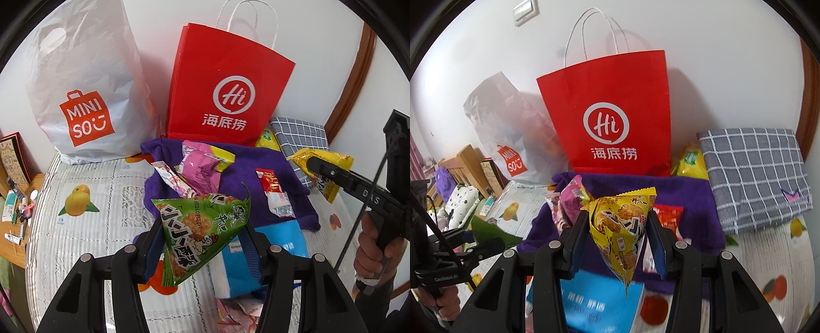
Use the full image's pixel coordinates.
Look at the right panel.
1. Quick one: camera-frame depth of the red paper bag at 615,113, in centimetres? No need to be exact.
25 cm from the camera.
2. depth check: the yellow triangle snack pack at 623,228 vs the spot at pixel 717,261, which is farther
That would be the yellow triangle snack pack at 623,228.
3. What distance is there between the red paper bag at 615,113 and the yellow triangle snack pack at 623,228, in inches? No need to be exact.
The distance is about 8 in.
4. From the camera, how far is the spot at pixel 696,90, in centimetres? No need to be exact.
That's 29 cm.
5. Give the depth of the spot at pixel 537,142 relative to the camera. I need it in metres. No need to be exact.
The depth is 0.32 m.
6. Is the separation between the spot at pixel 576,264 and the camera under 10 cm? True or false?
True.
